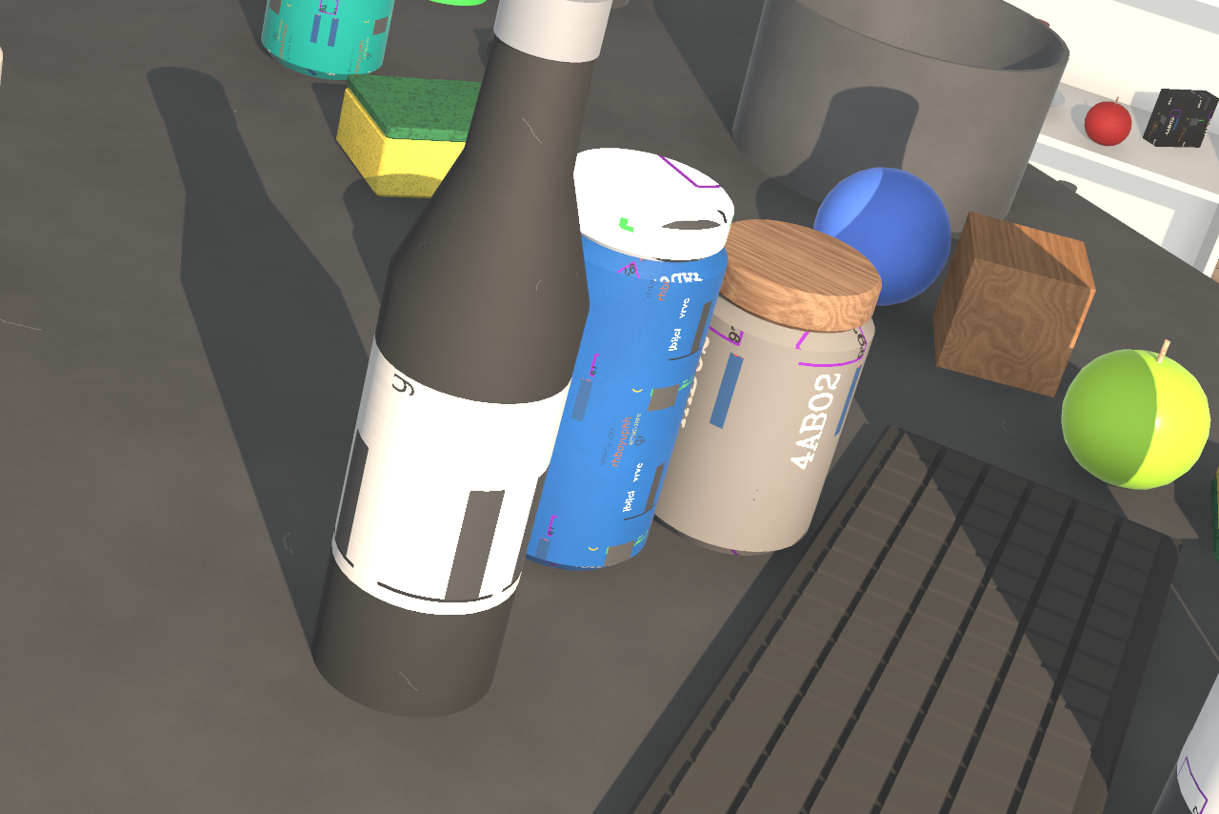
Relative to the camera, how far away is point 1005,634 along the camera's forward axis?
28.66 inches

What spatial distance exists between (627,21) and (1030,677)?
692mm

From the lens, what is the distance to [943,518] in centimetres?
79.1

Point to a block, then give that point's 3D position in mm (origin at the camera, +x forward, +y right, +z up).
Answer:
(1012,304), at (934, 185, 47)

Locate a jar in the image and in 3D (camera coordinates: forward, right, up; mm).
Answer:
(769, 389), at (723, 57, 6)

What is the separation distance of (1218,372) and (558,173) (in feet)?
1.849

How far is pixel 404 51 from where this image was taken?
1.150 metres

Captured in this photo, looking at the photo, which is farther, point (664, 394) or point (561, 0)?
point (664, 394)

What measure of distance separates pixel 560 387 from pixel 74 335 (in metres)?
0.274

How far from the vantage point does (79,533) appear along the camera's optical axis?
2.223 feet

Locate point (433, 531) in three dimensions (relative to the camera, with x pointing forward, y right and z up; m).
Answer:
(0.601, -0.052, -0.037)

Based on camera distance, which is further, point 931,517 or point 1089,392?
point 1089,392

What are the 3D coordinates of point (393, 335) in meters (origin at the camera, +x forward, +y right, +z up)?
(0.584, -0.062, 0.021)

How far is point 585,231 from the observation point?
668mm

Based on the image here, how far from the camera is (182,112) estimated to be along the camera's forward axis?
1001 mm

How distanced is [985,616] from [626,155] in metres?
0.211

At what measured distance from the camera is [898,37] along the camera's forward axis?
1.214 m

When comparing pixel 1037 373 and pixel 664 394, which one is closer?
pixel 664 394

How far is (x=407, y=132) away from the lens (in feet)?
3.135
